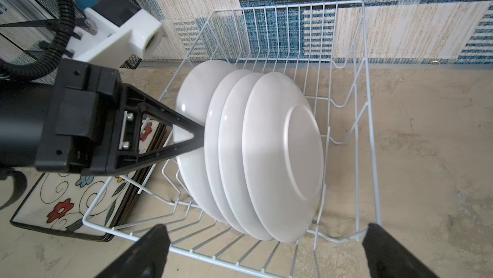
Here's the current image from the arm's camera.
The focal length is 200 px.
[request] How much higher or lower than the tool line is the end round plate @ (190, 95), as seen by the wrist camera in inches? Use a full sentence.
[reply] Measured in the wrist cam image, the end round plate @ (190, 95)'s vertical distance from the end effector's aim line is 0.8in up.
[request] gripper pushed 10in where it points... still short of the end round plate @ (190, 95)? True or false?
[reply] false
[request] How far to the side of the end effector does the end round plate @ (190, 95) lie in inches? Use a full sentence.
[reply] The side-to-side move that centers the gripper on the end round plate @ (190, 95) is 3.2in left.
